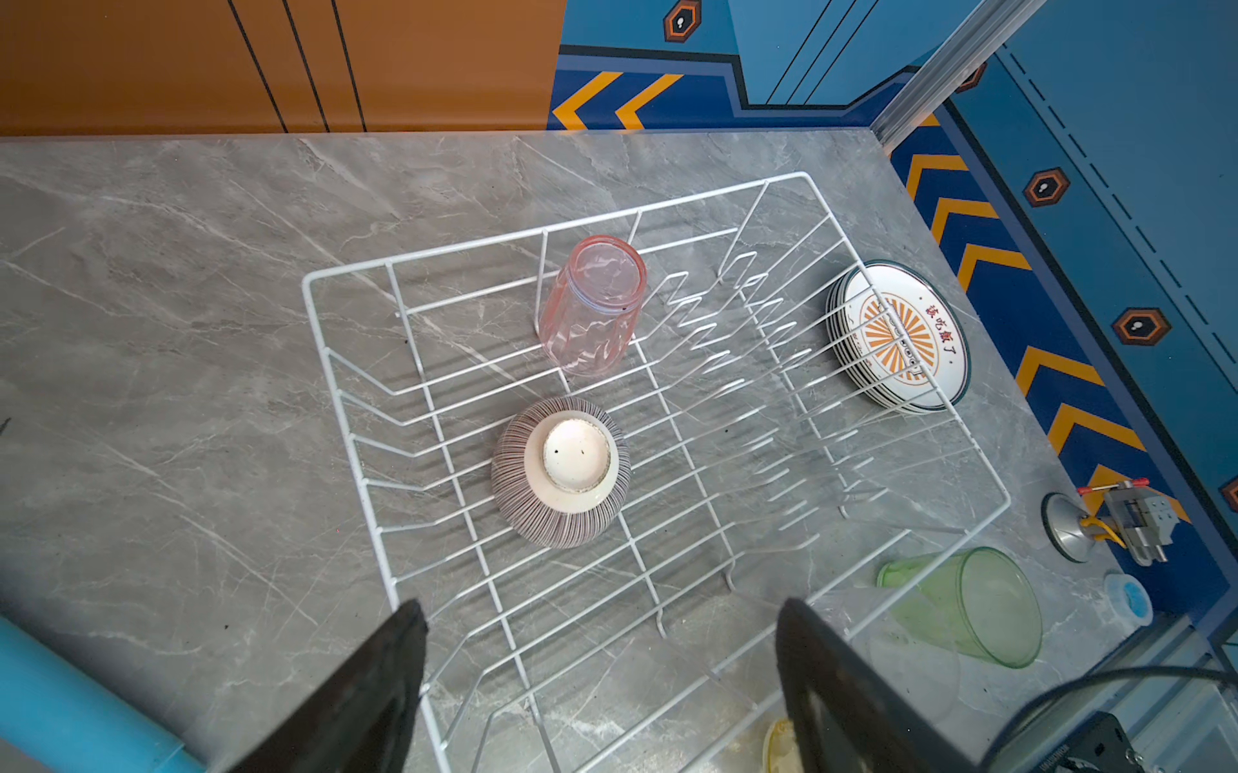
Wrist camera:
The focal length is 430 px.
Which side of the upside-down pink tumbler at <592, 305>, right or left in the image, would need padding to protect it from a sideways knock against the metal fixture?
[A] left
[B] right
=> B
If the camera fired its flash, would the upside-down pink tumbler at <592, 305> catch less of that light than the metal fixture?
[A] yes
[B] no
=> B
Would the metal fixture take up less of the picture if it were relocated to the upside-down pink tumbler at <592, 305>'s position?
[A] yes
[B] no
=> B
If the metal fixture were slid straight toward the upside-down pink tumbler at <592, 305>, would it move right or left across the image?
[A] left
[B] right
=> A
